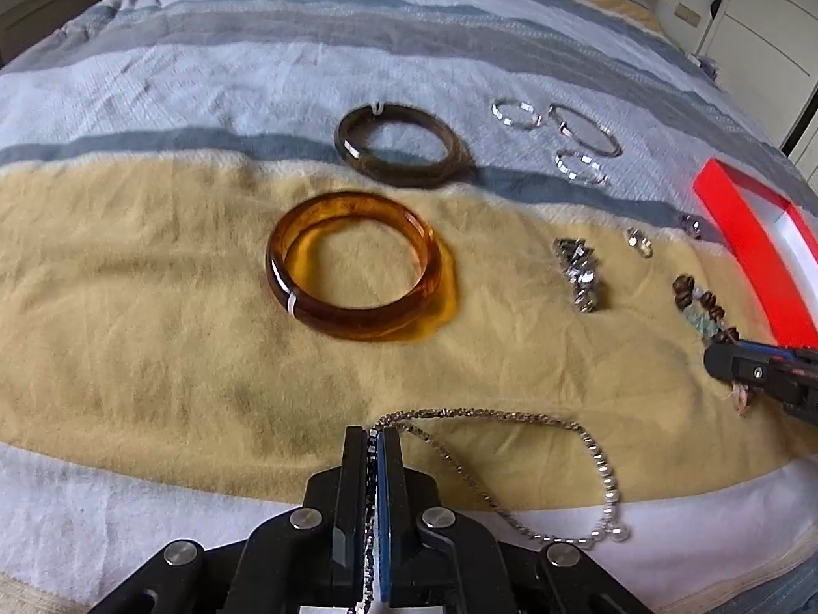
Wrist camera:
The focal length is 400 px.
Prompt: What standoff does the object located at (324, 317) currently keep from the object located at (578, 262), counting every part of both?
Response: 70 millimeters

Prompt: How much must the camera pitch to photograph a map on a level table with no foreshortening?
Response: 34 degrees

